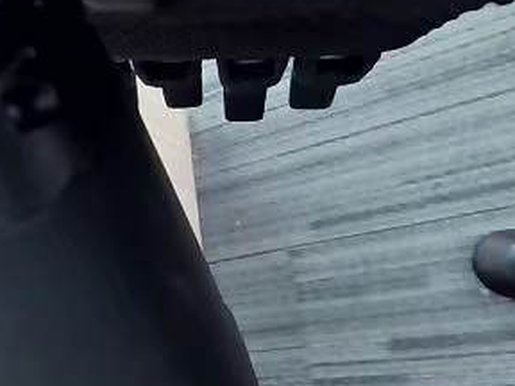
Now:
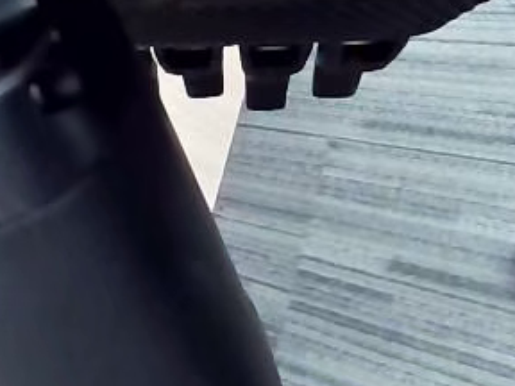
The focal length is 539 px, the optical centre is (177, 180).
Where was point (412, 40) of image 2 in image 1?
[319, 139]
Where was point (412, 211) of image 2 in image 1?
[387, 288]
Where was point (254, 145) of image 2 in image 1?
[226, 276]
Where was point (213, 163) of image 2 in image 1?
hidden
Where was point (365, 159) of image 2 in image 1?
[327, 255]
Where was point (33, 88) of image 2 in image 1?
on the gripper
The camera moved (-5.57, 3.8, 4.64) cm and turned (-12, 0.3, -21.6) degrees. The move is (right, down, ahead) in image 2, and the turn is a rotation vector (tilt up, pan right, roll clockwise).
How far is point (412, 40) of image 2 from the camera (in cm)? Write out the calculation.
Match in image 1: (319, 139)
Lens distortion: small
With the camera's turn undone = (319, 139) rotated by (12, -0.3, 21.6) degrees = (347, 82)
Shift in x = 347 - 412 = -65 px
Pixels from centre = 347 - 177 = 170 px
Depth = (focal length * move right - pixels from centre * move ahead) / shift = (539 * (-5.57) - 170 * 4.64) / (-65) = (-3002.23 - 788.8) / (-65) = -3791.03 / (-65) = 58.3 cm
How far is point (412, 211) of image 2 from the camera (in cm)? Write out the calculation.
Match in image 1: (387, 288)
Lens distortion: small
With the camera's turn undone = (387, 288) rotated by (12, -0.3, 21.6) degrees = (345, 243)
Shift in x = 345 - 412 = -67 px
Pixels from centre = 345 - 177 = 168 px
Depth = (focal length * move right - pixels from centre * move ahead) / shift = (539 * (-5.57) - 168 * 4.64) / (-67) = (-3002.23 - 779.52) / (-67) = -3781.75 / (-67) = 56.4 cm
